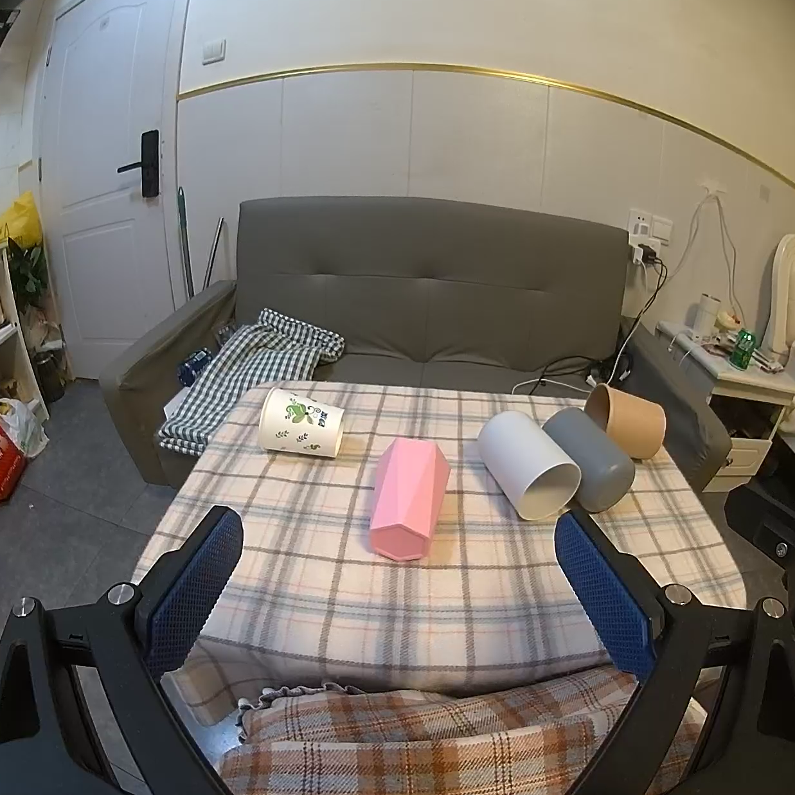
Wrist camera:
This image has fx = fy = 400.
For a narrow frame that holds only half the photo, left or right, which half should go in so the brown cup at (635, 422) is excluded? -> left
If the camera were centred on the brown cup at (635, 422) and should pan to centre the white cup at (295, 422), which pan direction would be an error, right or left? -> right
